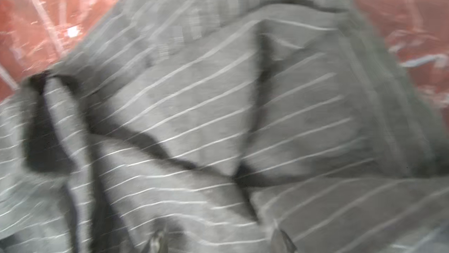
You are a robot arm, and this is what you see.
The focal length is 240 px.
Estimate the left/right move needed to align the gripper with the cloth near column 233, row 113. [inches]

right 0.5 in

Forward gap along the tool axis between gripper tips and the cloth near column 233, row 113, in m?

about 0.062 m

